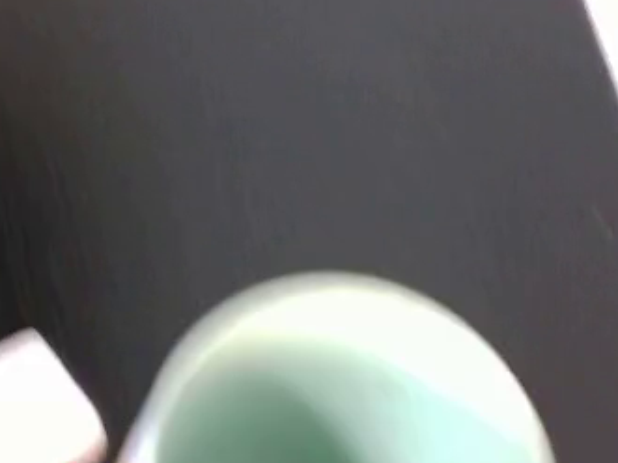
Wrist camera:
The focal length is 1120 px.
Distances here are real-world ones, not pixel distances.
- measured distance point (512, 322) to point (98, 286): 152 millimetres
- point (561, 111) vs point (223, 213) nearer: point (223, 213)
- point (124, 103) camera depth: 403 millimetres
